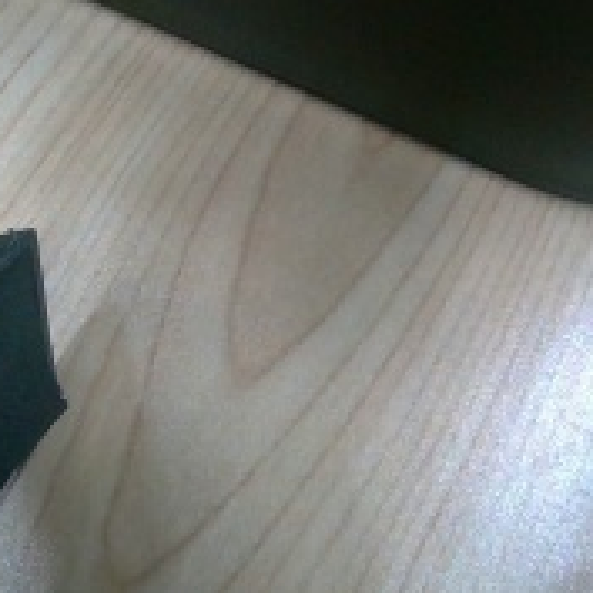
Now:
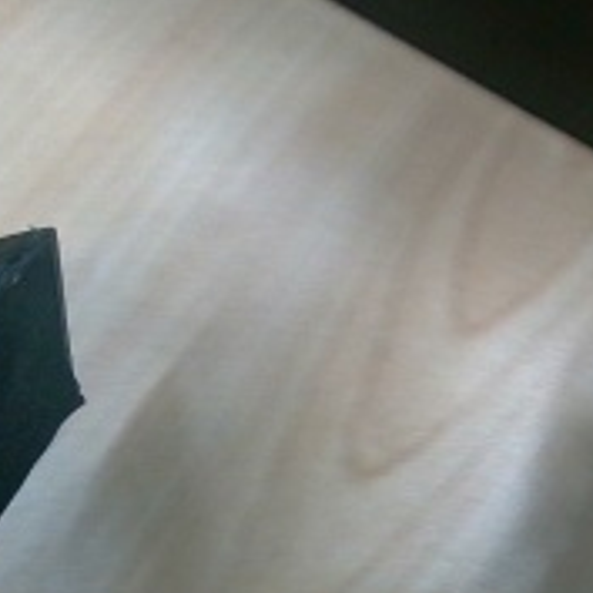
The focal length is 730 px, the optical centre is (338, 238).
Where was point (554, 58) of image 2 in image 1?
[310, 28]
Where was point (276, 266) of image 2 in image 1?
hidden
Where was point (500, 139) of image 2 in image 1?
[280, 131]
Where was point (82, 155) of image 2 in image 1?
out of view
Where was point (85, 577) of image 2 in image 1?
out of view
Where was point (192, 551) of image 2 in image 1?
out of view
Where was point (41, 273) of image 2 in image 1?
on the gripper
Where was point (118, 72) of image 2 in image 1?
out of view
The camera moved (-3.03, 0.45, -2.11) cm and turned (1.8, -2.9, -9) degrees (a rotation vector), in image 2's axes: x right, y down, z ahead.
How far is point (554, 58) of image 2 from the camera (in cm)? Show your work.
Same point in image 1: (310, 28)
Lens distortion: small
With the camera's turn undone = (310, 28) rotated by (-1.8, 2.9, 9) degrees = (378, 54)
Shift in x = 378 - 554 = -176 px
Pixels from centre = 378 - 338 = 40 px
Depth = (focal length * move right - pixels from centre * move ahead) / shift = (730 * (-3.03) - 40 * (-2.11)) / (-176) = (-2211.9 - (-84.4)) / (-176) = -2127.5 / (-176) = 12.1 cm
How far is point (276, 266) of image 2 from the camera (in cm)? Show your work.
Same point in image 1: hidden, so can't triangulate
Depth ≈ 12.1 cm
